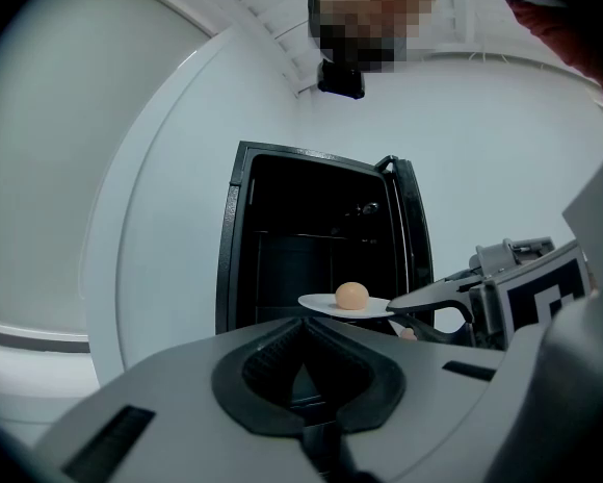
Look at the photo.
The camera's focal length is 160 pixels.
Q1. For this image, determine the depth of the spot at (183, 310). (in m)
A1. About 0.454 m from the camera.

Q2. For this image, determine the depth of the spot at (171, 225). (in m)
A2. About 0.459 m from the camera.

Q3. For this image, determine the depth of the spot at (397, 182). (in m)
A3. About 0.325 m from the camera.

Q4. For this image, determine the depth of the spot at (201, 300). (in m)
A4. About 0.513 m from the camera.

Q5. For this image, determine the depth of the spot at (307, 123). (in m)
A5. About 1.198 m from the camera.

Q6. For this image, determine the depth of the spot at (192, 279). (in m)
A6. About 0.502 m from the camera.

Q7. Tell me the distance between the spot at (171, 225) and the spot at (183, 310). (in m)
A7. About 0.303 m apart.

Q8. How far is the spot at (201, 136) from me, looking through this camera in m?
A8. It's about 0.523 m away.

